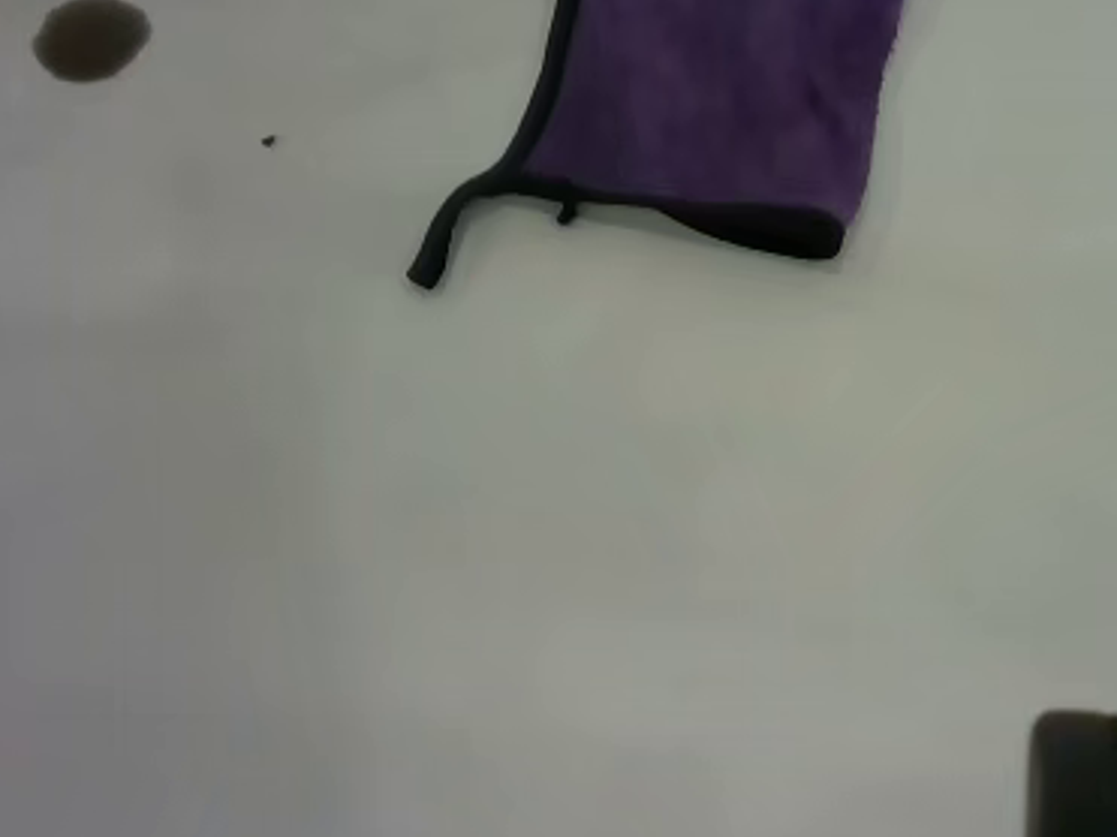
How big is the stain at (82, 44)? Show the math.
True size ~ 3.3 cm
Edges: (53, 74), (125, 2)
Apparent size = sqrt((125 - 53)**2 + (74 - 2)**2) = 102 px
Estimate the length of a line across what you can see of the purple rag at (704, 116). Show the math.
True size ~ 10.6 cm
Edges: (539, 76), (869, 157)
Apparent size = sqrt((869 - 539)**2 + (157 - 76)**2) = 340 px
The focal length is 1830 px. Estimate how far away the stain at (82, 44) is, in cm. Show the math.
Distance = focal length * true size / apparent size = 1830 * 3.3 / 102 = 59.2 cm
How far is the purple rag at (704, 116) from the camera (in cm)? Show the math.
Distance = focal length * true size / apparent size = 1830 * 10.6 / 340 = 57.1 cm
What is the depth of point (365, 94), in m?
0.579
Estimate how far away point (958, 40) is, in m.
0.598
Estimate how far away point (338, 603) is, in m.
0.491
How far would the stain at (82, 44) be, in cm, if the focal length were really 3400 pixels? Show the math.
Distance = focal length * true size / apparent size = 3400 * 3.3 / 102 = 110.0 cm
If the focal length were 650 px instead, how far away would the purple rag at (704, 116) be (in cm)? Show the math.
Distance = focal length * true size / apparent size = 650 * 10.6 / 340 = 20.3 cm
